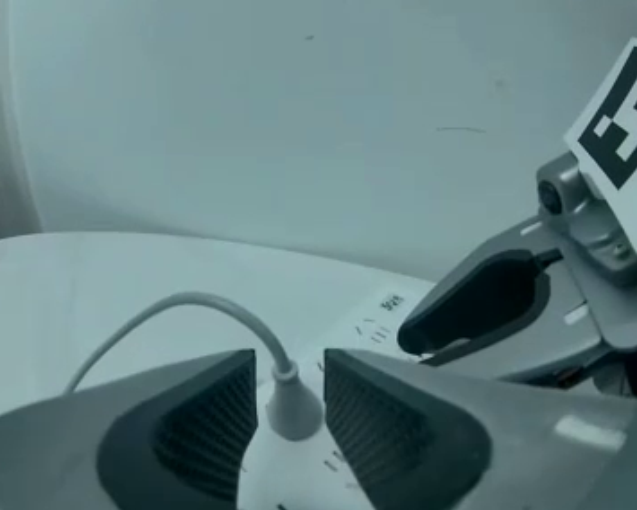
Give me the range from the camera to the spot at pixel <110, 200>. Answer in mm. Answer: Estimated at 381 mm.
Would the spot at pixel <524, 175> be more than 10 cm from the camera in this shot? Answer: Yes
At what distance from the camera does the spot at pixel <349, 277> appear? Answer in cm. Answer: It's roughly 30.7 cm from the lens.
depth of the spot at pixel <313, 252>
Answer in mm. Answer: Roughly 348 mm from the viewpoint.
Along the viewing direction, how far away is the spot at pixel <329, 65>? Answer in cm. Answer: 23.5 cm or so.
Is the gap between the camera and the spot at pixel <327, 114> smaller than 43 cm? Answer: Yes
